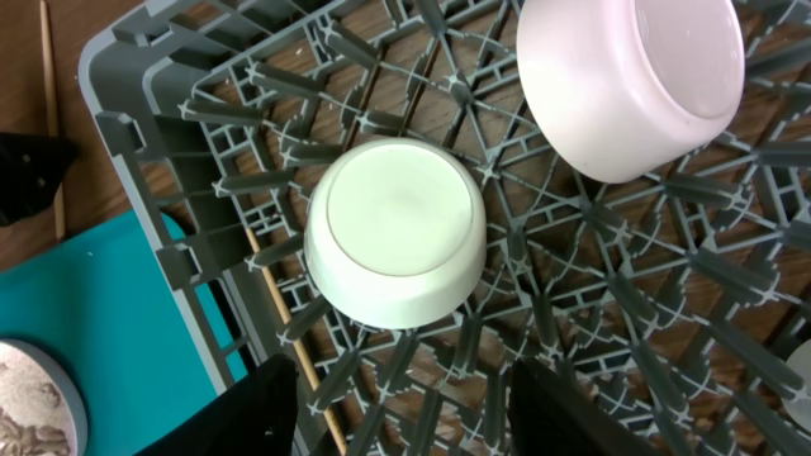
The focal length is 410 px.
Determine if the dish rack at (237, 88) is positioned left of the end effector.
yes
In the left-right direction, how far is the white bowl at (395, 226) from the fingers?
0.004 m to the left
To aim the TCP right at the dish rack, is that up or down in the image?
up
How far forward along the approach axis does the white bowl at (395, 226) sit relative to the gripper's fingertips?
0.131 m
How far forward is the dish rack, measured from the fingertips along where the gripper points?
0.268 m
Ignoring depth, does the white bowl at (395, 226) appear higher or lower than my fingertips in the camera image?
higher
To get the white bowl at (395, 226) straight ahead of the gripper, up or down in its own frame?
down
